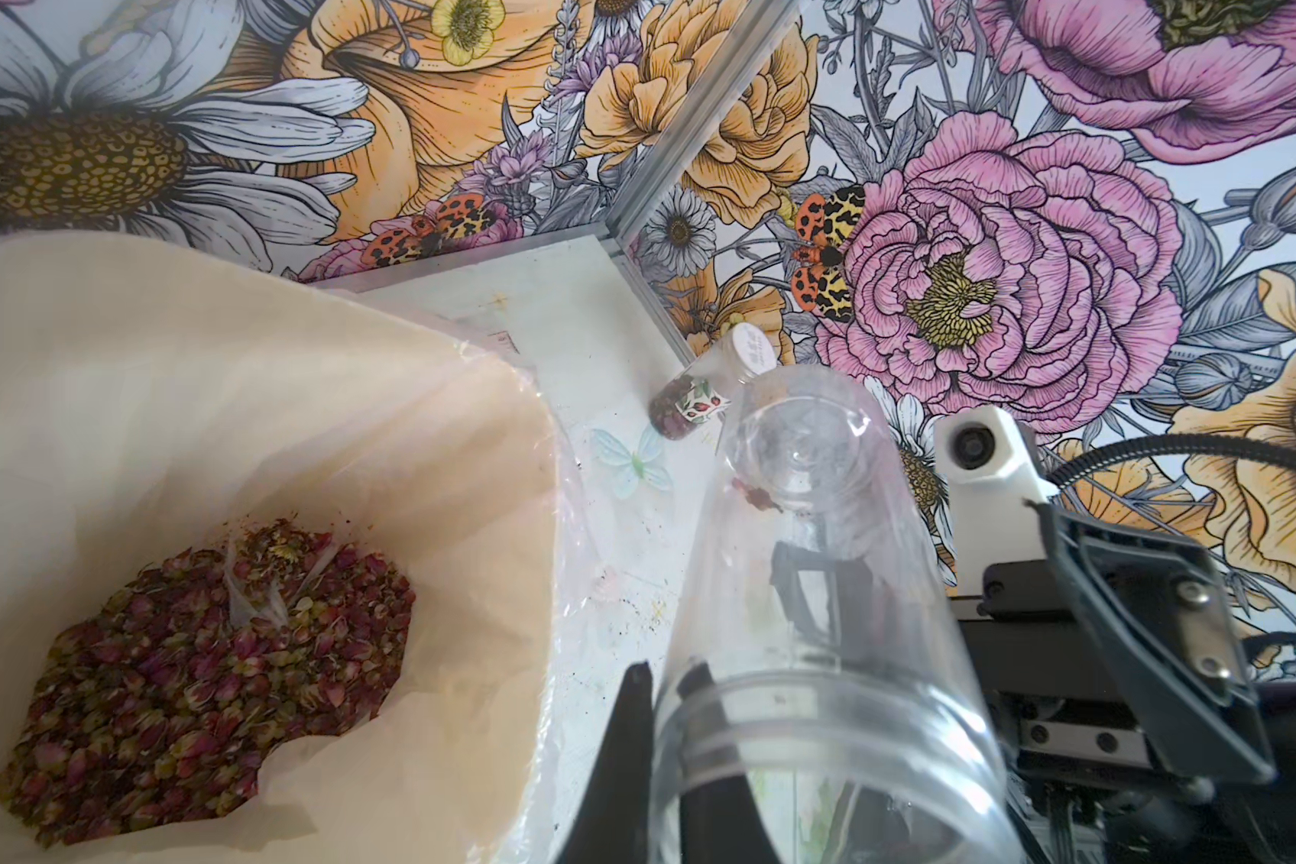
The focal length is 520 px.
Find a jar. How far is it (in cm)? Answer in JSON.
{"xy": [737, 360], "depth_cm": 54.7}
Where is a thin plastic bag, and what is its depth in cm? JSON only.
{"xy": [181, 398], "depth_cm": 23.2}
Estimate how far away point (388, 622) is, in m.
0.37
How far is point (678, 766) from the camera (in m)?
0.07
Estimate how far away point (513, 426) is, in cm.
25.8
